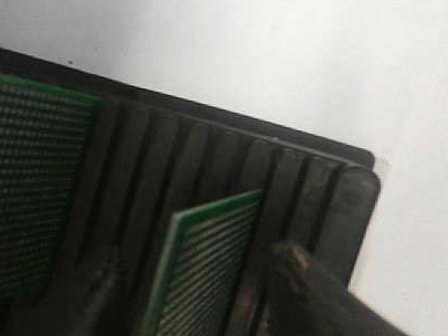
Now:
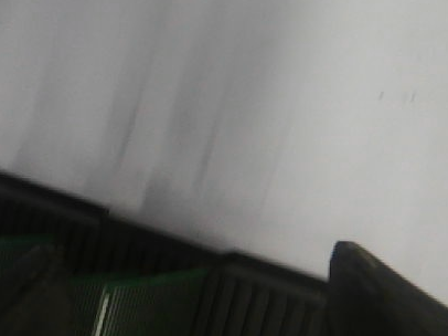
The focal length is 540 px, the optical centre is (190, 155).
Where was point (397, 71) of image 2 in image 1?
out of view
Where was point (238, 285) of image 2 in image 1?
[155, 117]
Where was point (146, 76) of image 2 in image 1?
out of view
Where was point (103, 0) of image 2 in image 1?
out of view
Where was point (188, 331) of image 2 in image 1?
[67, 201]
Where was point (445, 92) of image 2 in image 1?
out of view
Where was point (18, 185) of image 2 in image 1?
out of view
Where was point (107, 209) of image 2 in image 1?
out of view
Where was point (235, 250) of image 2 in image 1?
[137, 84]
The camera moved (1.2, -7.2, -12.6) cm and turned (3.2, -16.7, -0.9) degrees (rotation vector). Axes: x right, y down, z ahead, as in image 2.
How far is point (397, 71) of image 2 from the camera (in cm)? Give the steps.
Same point in image 1: out of view, so can't triangulate
Estimated depth ≈ 30.7 cm
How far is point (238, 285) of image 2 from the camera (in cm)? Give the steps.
Same point in image 1: (155, 117)
Lens distortion: small
With the camera's turn undone = (155, 117) rotated by (-3.2, 16.7, 0.9) degrees = (315, 148)
Disparity in y = 148 - 285 = -137 px
Pixels from centre = 148 - 155 = -7 px
Depth = (focal length · move down - pixels from centre · move ahead) / disparity = (540 · (-7.2) - (-7) · (-12.6)) / (-137) = (-3888 - 88.2) / (-137) = -3976.2 / (-137) = 29.0 cm
